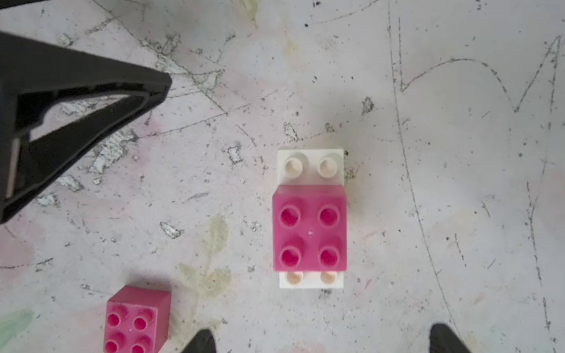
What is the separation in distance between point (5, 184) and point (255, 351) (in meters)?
0.180

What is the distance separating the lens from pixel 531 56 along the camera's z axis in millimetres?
200

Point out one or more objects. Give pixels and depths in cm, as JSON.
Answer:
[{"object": "loose pink brick", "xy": [135, 322], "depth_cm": 23.1}, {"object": "white rectangle", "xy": [311, 163], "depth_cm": 16.8}, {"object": "pink square", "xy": [308, 229], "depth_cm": 15.0}]

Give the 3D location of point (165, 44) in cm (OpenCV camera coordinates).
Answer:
(-7.2, -7.7, 22.6)

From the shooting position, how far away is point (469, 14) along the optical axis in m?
0.201

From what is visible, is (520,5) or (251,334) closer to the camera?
(520,5)

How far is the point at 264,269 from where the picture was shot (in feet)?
0.789

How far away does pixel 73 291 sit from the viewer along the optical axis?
10.14 inches

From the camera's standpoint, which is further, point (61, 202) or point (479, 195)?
point (61, 202)

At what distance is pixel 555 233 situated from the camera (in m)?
0.215

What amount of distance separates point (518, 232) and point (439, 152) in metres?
0.071

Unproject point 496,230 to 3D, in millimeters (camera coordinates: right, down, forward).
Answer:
(138, 32, 219)

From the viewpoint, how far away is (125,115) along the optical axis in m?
0.161

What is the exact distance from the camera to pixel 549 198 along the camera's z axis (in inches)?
8.34

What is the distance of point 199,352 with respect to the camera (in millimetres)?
90

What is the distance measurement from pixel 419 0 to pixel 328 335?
0.207 m

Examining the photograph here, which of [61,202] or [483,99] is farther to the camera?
[61,202]

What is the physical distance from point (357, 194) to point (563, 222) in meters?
0.132
